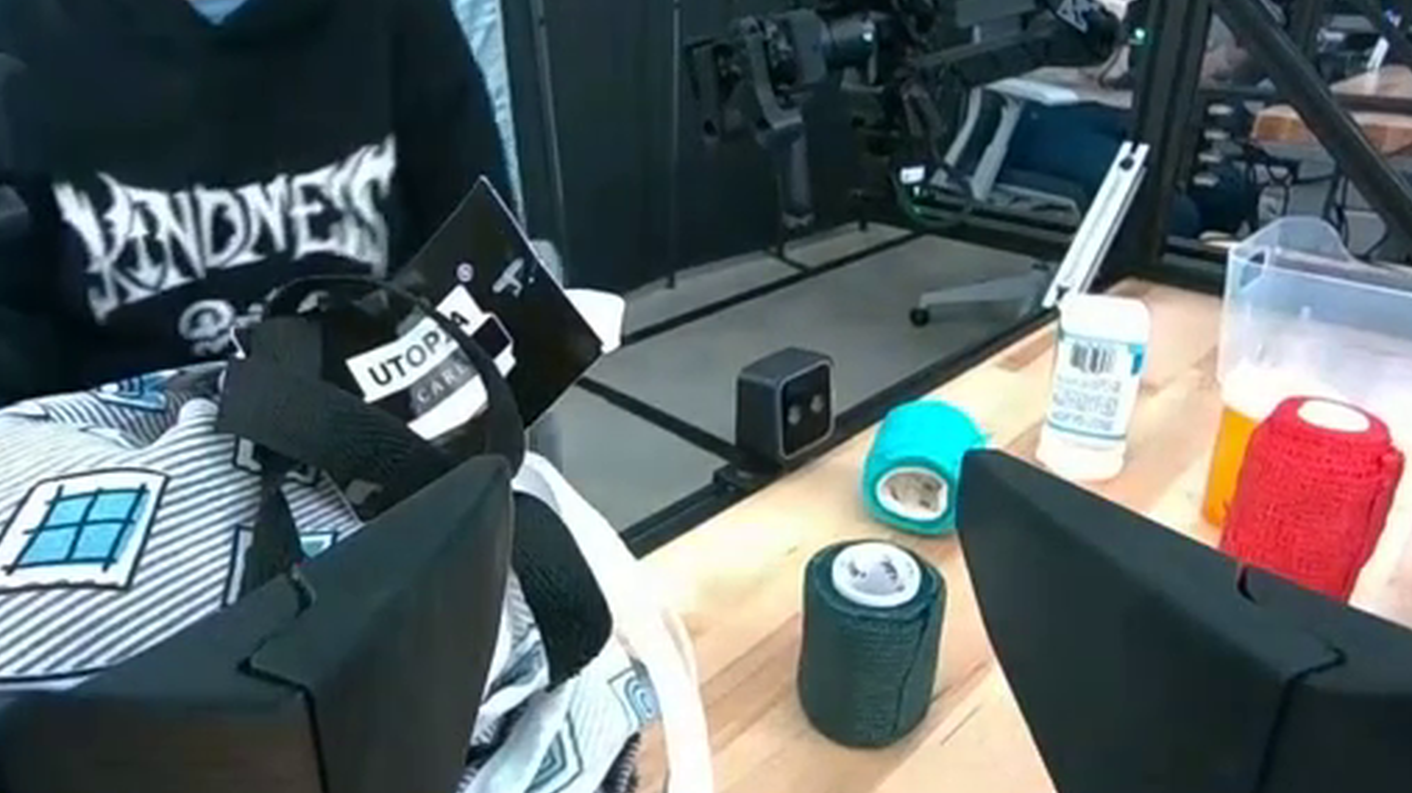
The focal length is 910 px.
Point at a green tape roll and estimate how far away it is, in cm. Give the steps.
Pixel: (875, 591)
Endpoints: (863, 747), (877, 545)
Size in the image = √((877 - 863)² + (747 - 545)²) = 202 px
True size ≈ 6.6 cm
Distance from the camera = focal length × true size / size in the image = 910 × 6.6 / 202 = 29.7 cm
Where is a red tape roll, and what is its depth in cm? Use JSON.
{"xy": [1321, 471], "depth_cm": 27.2}
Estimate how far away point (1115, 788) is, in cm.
7.7
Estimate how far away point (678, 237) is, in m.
3.224
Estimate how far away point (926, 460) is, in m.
0.391
